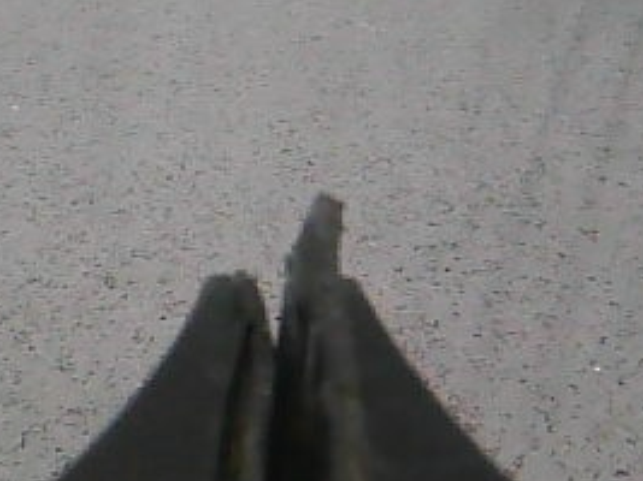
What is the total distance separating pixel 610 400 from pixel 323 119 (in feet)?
0.744

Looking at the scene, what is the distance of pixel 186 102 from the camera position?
58.8cm

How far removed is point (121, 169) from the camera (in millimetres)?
525

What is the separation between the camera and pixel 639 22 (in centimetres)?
71.1

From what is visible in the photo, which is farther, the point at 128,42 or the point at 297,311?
the point at 128,42

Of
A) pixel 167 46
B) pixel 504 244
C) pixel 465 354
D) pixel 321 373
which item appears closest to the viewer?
pixel 321 373

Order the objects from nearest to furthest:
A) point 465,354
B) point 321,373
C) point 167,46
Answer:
point 321,373, point 465,354, point 167,46

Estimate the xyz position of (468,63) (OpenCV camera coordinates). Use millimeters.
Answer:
(81, -97, 646)

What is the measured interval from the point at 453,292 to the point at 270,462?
0.350 m

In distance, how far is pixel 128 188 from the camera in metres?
0.510

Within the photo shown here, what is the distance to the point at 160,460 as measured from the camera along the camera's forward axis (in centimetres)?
8.4

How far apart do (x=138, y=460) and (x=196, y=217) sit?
41.2 cm

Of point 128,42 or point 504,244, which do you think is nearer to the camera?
point 504,244

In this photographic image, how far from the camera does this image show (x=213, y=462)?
0.083 meters

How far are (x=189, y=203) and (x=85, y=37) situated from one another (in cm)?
19.7

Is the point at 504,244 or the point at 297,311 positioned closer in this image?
the point at 297,311

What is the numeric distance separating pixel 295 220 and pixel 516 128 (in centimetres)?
14.3

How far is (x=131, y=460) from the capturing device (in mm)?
84

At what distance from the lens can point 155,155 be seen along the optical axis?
1.770 feet

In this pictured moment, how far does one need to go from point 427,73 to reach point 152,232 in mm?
215

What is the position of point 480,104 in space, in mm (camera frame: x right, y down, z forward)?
(81, -69, 601)

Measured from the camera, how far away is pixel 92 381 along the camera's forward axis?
0.401 metres

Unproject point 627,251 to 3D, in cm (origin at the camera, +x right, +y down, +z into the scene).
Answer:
(12.4, 0.4, 48.7)
